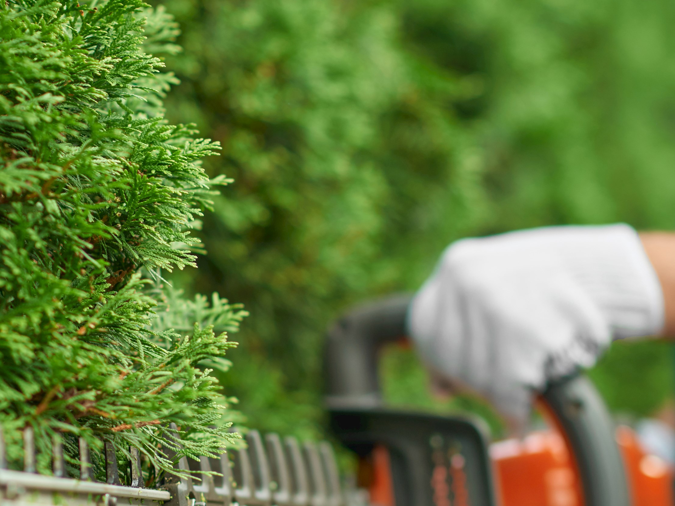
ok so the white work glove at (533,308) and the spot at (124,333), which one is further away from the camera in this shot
white work glove at (533,308)
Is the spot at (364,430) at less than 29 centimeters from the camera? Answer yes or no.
No.
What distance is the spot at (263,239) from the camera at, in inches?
28.2
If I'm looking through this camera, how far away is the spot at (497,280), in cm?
60.5
